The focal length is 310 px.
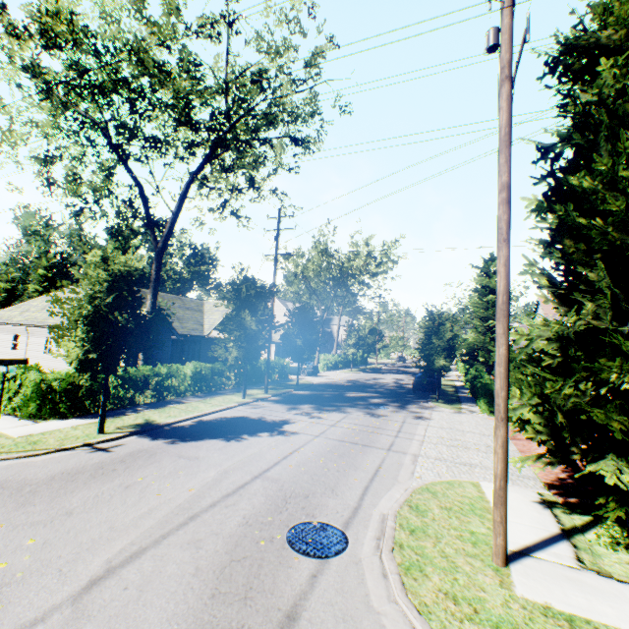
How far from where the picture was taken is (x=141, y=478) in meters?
7.62

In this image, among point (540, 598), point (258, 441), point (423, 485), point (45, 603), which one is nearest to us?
point (45, 603)

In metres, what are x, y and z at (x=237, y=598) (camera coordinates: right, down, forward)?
(-1.06, 3.88, 4.30)

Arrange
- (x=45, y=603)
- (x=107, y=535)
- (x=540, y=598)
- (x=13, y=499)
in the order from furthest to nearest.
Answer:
1. (x=13, y=499)
2. (x=107, y=535)
3. (x=540, y=598)
4. (x=45, y=603)

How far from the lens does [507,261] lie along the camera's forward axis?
5586mm

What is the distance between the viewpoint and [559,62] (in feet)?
25.0

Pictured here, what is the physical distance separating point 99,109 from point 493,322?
38.0 metres

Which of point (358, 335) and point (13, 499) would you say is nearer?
point (13, 499)

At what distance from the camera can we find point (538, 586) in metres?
4.80

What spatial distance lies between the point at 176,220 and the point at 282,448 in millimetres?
15163

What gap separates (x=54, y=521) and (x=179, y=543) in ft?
8.09

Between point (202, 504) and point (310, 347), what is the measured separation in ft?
57.3

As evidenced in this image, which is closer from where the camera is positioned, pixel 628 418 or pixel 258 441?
pixel 628 418

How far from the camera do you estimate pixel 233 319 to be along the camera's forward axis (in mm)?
17250

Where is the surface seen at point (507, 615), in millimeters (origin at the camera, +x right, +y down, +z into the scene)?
(2583, 4030, 4207)

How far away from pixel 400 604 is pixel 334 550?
4.50ft

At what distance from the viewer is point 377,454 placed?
33.9 ft

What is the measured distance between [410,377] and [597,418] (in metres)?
33.3

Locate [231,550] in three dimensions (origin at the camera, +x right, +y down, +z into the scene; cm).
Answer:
(-139, 394, 525)

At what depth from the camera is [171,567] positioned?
15.7 feet

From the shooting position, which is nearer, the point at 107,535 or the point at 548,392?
the point at 107,535

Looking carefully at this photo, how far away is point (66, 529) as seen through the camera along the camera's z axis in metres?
5.53

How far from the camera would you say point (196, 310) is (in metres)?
36.1
